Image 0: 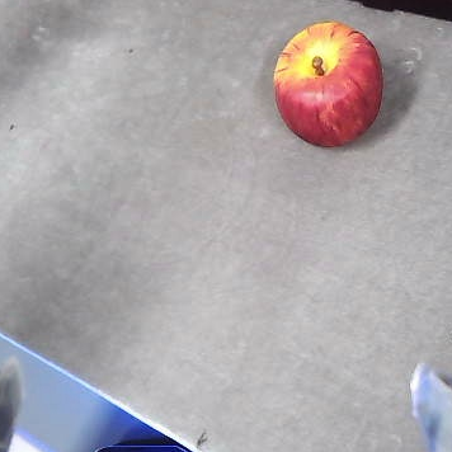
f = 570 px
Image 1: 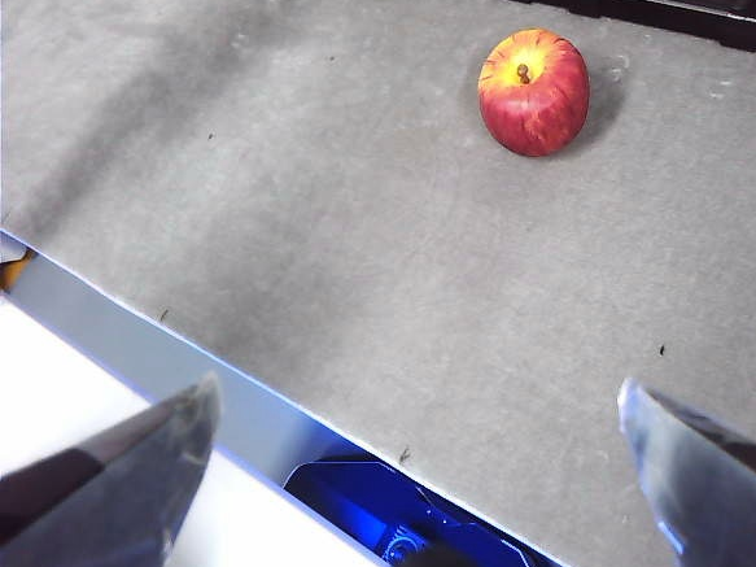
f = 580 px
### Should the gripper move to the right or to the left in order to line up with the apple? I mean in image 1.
Right.

